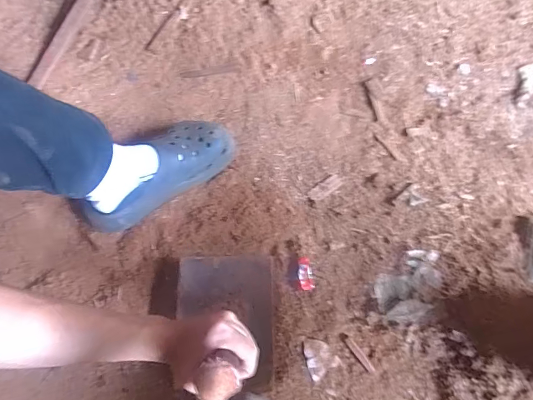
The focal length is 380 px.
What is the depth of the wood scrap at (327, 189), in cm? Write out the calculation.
Endpoints: (309, 199), (340, 177)
Real size ≈ 6.5 cm
Size in the image = √((340 - 309)² + (199 - 177)²) = 38 px
Distance = focal length · real size / size in the image = 380 · 6.5 / 38 = 65.0 cm
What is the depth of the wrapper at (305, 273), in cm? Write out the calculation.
Endpoints: (302, 256), (308, 290)
Real size ≈ 5.3 cm
Size in the image = √((308 - 302)² + (290 - 256)²) = 35 px
Distance = focal length · real size / size in the image = 380 · 5.3 / 35 = 57.5 cm
